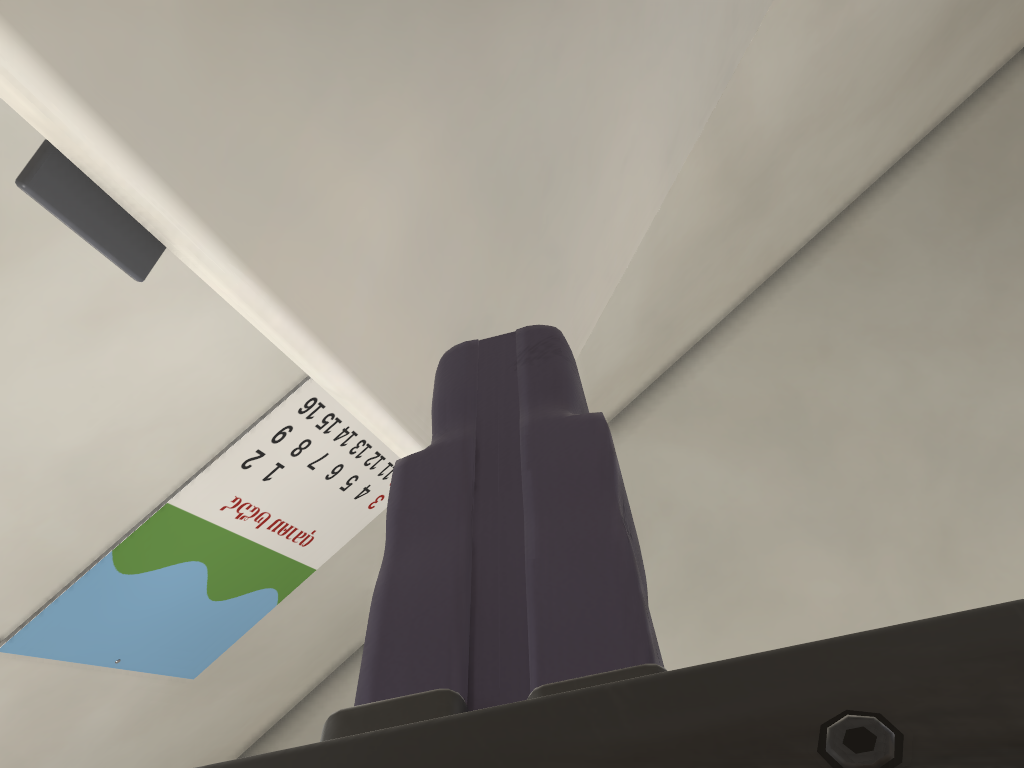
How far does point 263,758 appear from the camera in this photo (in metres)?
0.07

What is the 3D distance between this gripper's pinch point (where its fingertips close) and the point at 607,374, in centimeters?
123.4

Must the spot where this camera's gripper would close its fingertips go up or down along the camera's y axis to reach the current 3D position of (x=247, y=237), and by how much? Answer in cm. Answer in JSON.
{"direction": "up", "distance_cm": 3.2}

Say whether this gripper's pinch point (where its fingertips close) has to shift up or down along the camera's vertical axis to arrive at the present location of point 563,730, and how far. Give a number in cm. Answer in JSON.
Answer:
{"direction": "down", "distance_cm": 2.2}

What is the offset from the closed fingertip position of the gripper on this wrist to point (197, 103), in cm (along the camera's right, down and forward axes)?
(-5.9, -5.3, 2.9)

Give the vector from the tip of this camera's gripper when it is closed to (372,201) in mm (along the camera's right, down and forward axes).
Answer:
(-36, -47, 94)

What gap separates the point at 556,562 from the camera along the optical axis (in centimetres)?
9.7

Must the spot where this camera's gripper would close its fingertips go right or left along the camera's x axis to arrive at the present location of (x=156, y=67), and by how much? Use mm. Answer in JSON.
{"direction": "left", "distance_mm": 63}

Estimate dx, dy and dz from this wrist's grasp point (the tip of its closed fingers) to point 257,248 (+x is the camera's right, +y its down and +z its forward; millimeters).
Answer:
(-57, -31, 62)

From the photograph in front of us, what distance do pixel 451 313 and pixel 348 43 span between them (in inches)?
4.50

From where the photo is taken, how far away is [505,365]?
13.8cm

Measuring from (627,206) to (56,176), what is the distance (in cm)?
28.3

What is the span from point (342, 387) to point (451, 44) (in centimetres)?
9.8

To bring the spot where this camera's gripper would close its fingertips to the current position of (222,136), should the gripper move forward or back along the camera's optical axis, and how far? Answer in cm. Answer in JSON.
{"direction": "forward", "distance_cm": 3.8}

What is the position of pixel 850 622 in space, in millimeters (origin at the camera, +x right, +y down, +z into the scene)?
(472, 332, 1353)

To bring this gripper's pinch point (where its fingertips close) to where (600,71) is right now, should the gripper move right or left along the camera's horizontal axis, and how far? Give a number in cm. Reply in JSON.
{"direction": "right", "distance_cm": 3.1}

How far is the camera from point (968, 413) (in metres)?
1.42

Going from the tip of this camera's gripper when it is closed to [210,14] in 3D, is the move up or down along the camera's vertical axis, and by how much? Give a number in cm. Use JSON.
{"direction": "up", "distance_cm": 6.8}

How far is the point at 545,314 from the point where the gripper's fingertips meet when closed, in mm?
240

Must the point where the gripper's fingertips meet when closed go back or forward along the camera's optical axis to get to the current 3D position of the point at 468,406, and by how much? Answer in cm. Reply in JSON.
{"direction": "back", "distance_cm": 2.3}
